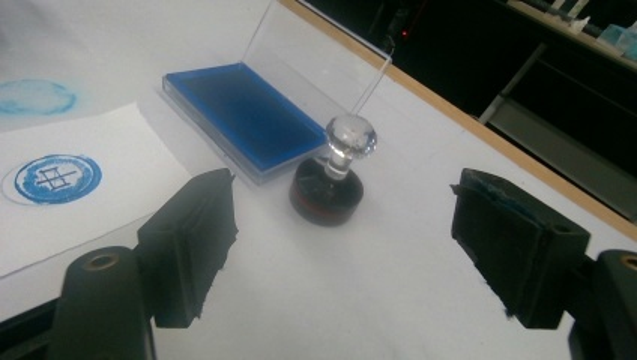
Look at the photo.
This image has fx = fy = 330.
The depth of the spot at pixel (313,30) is 30.6 cm.
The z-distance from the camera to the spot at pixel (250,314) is 17.8 cm.
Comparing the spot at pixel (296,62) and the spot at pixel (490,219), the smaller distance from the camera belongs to the spot at pixel (490,219).
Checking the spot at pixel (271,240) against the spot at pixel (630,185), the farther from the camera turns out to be the spot at pixel (630,185).
